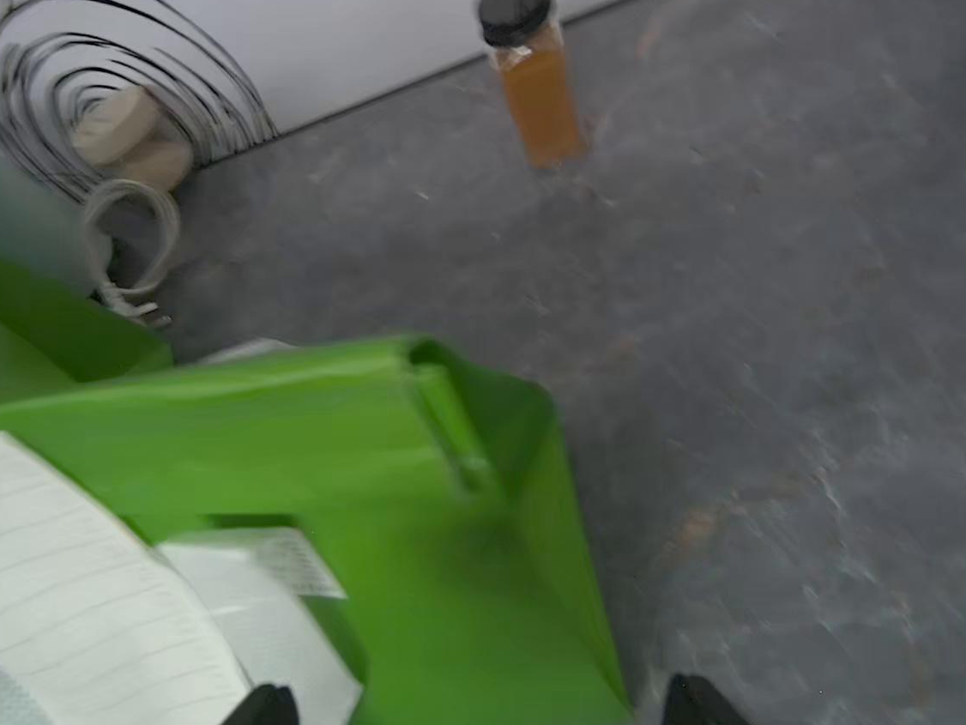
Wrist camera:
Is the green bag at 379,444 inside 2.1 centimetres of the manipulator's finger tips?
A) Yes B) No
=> B
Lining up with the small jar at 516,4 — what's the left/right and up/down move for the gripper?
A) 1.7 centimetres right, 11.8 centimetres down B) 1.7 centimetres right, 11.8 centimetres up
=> B
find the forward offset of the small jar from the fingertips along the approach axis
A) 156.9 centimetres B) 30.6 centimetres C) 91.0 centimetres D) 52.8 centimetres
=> B
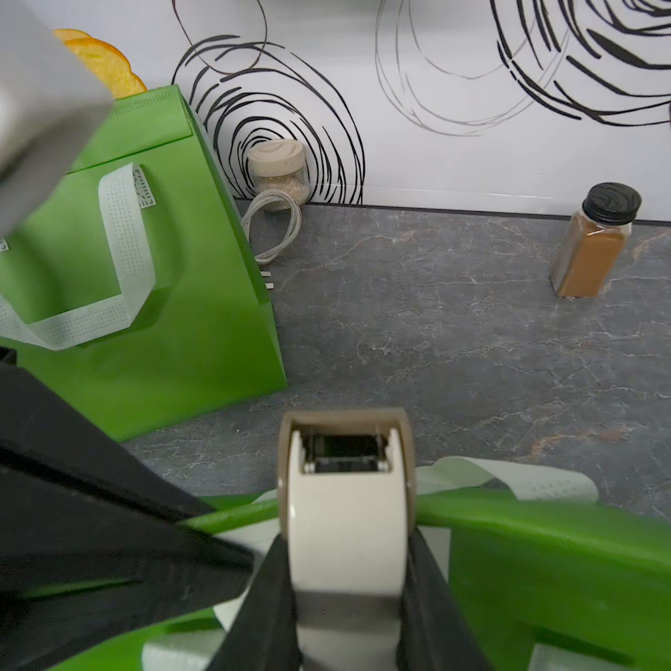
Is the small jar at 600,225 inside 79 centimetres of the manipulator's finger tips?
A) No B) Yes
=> B
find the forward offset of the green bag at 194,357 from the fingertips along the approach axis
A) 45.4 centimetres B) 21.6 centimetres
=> B
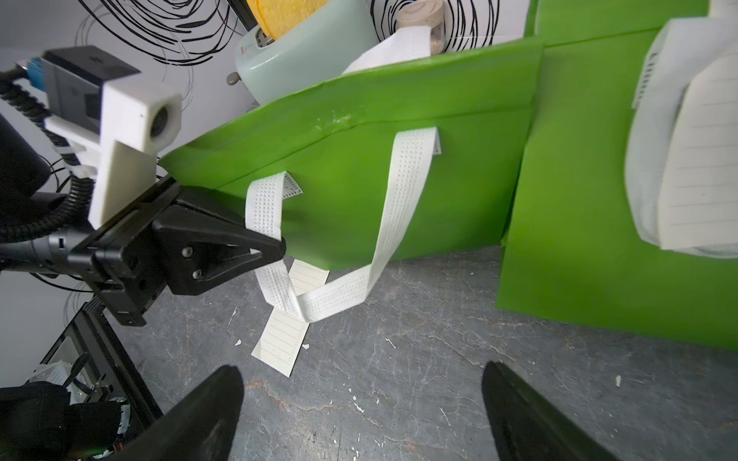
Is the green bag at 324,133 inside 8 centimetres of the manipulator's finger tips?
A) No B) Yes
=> A
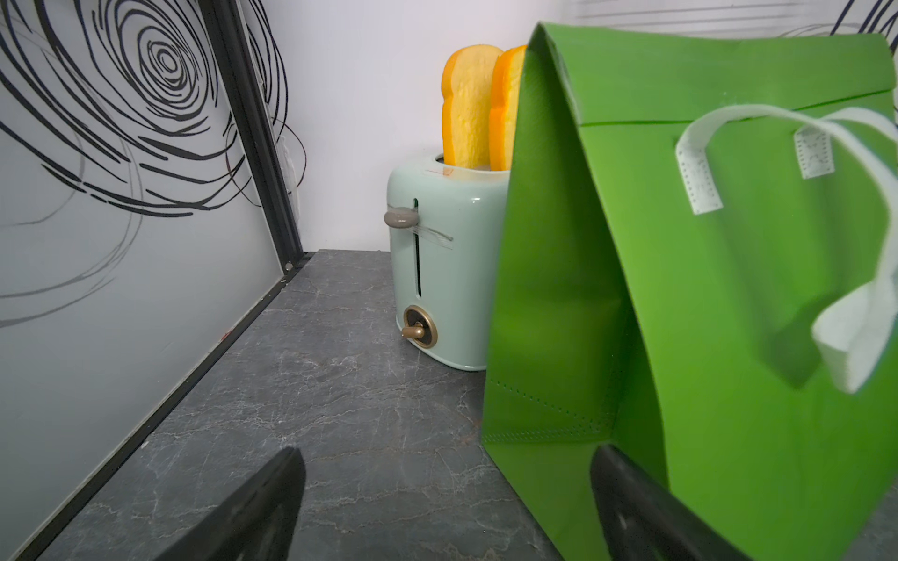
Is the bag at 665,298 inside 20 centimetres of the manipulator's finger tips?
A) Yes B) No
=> A
